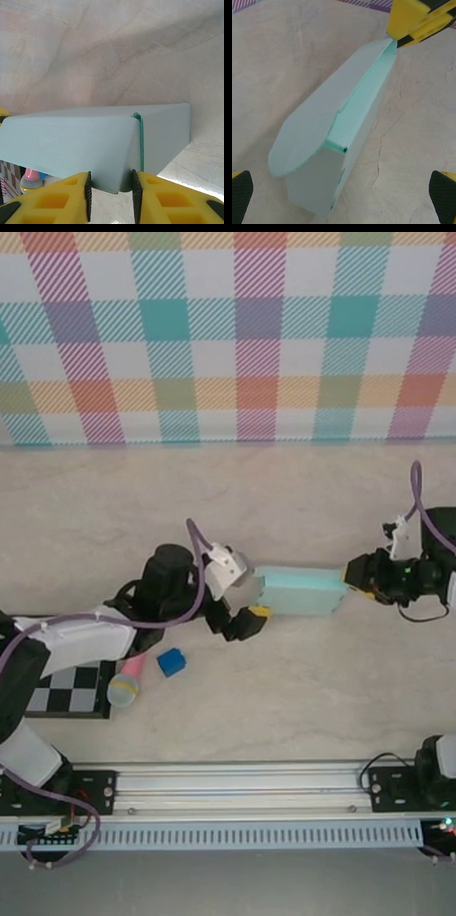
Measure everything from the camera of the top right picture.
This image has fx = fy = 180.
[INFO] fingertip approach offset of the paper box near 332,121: 0.009 m.
